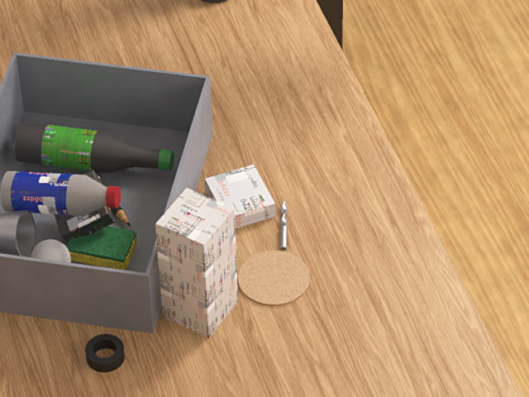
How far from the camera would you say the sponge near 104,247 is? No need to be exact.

307cm

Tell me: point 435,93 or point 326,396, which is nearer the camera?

Point 326,396

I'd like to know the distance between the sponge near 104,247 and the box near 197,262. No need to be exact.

23cm

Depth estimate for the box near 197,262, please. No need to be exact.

288cm

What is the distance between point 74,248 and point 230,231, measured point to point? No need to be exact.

28cm

